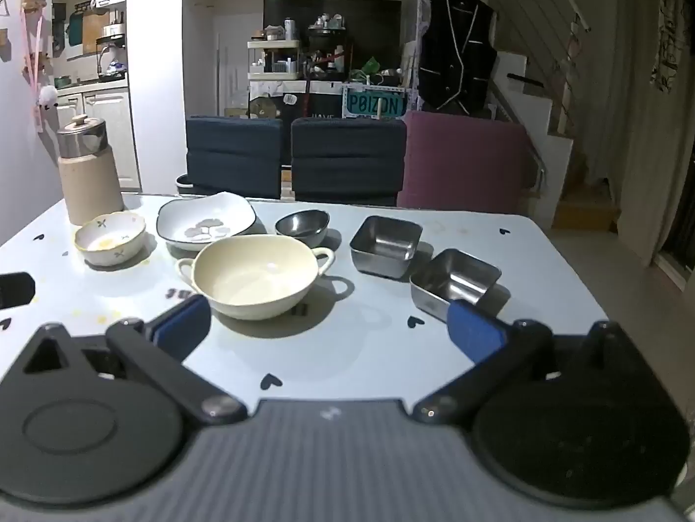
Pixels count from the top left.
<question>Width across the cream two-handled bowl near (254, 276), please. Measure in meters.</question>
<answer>Just about 0.18 meters.</answer>
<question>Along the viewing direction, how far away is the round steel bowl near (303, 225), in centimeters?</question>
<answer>66 centimeters or so.</answer>
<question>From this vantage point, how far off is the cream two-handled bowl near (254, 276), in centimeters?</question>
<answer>Maybe 55 centimeters.</answer>
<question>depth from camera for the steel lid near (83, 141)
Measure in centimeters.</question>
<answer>The camera is 60 centimeters from the steel lid near (83, 141).</answer>
